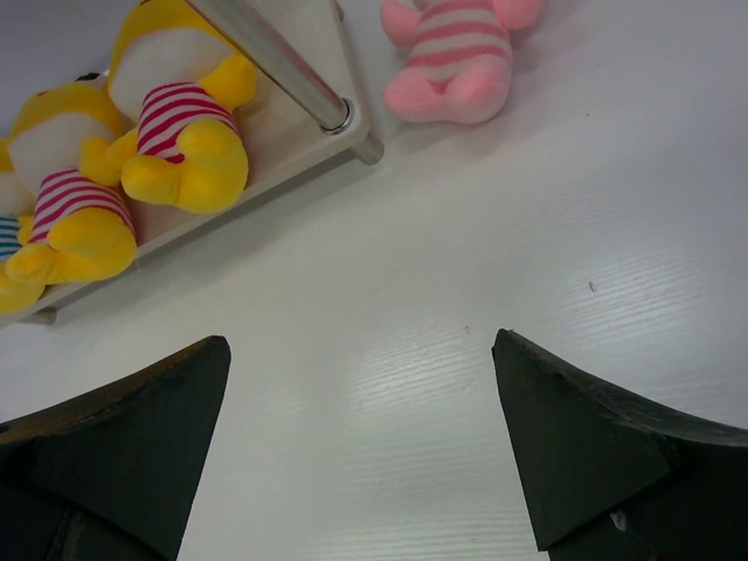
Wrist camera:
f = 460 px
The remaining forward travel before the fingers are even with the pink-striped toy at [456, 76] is 0.230 meters.
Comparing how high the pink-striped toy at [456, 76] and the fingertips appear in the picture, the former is higher.
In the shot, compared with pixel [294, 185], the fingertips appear lower.
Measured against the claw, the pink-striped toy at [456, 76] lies right.
